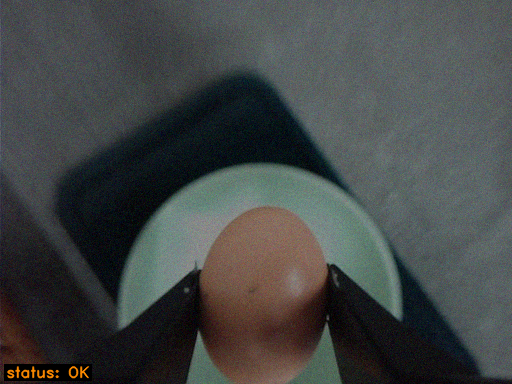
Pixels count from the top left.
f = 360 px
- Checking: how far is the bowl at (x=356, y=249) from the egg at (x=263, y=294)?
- Around 10.2 cm.
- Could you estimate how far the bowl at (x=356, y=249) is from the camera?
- 19.2 cm, roughly.
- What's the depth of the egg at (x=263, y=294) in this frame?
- Somewhere near 10.3 cm.
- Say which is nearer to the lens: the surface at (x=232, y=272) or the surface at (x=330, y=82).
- The surface at (x=232, y=272) is the nearer one.
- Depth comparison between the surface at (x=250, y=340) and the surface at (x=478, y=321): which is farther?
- It would be the surface at (x=478, y=321).
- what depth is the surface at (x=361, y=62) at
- Somewhere near 26.0 cm.
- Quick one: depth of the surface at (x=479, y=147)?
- Maybe 25.8 cm.
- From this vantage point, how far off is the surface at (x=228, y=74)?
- Somewhere near 25.0 cm.
